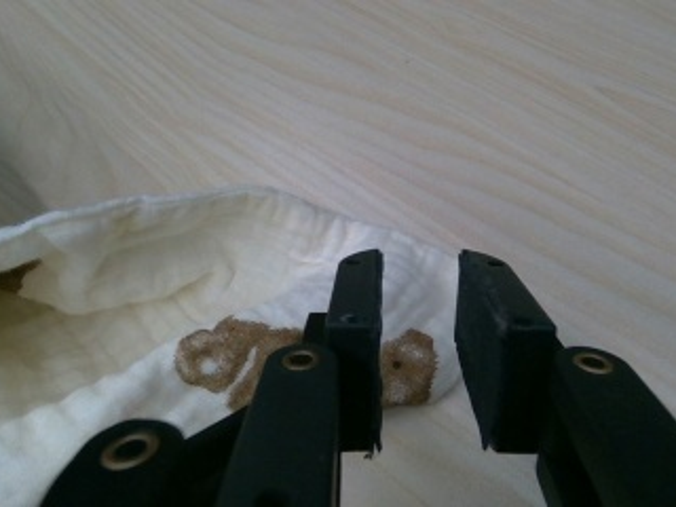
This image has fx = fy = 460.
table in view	True.
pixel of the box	Not in view.
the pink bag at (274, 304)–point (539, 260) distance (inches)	Pink bag not found.
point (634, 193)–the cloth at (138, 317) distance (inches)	7.5
